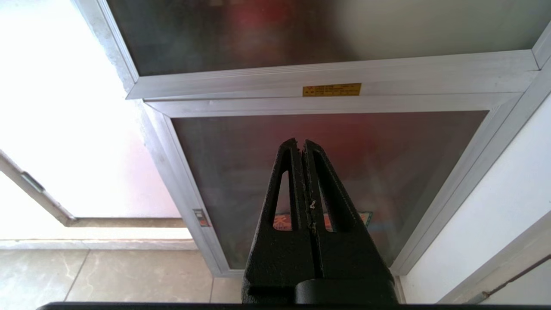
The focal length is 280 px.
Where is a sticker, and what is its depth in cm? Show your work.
Pixel: (337, 89)
Opposite edges: (303, 90), (359, 89)
Apparent size = sqrt((359 - 303)**2 + (90 - 89)**2) = 56 px
Physical size ~ 8.8 cm
Depth = focal length * physical size / apparent size = 280 * 8.8 / 56 = 44.0 cm
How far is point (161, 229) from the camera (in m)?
1.166
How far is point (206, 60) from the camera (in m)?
0.415
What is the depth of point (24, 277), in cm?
120.1
